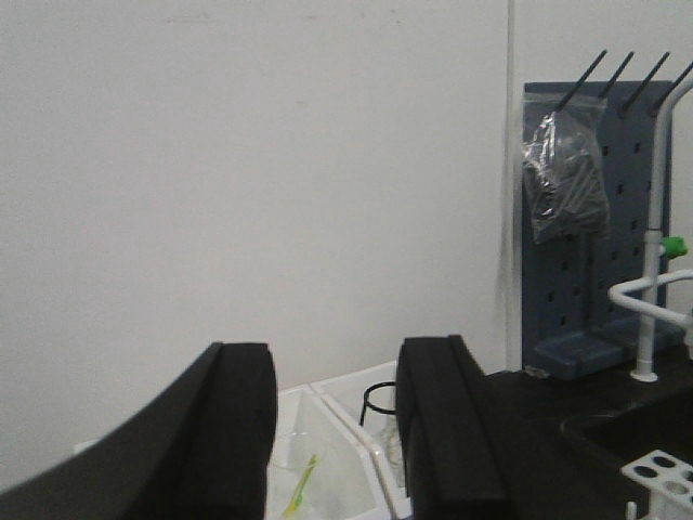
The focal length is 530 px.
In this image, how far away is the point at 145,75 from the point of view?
2.280 ft

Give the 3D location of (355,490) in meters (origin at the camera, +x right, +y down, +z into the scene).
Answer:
(0.031, 0.291, 0.632)

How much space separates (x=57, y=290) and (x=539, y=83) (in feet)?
2.755

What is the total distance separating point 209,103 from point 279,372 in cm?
42.1

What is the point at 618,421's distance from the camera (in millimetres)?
867

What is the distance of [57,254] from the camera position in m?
0.690

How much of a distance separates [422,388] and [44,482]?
6.7cm

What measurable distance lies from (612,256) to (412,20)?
64.0 cm

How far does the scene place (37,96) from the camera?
2.132 feet

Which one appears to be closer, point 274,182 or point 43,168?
point 43,168

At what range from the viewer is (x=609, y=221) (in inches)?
38.60

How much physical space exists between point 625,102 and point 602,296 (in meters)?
0.389

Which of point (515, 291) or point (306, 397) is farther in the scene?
point (515, 291)

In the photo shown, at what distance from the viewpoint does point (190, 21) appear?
706 millimetres

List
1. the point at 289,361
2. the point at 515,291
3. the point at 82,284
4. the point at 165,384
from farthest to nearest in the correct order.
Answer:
the point at 515,291, the point at 289,361, the point at 165,384, the point at 82,284

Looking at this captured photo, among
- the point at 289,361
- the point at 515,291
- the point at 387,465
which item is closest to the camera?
the point at 387,465

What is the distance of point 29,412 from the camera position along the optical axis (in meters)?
0.709

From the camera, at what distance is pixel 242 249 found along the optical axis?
0.790 meters

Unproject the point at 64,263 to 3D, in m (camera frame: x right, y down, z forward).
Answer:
(-0.342, 0.027, 0.696)

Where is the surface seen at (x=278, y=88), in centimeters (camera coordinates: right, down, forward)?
(-7.3, -22.4, 77.1)

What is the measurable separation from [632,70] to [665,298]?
51.2 cm

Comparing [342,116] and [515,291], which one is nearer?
[342,116]

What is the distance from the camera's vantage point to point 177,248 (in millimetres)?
751
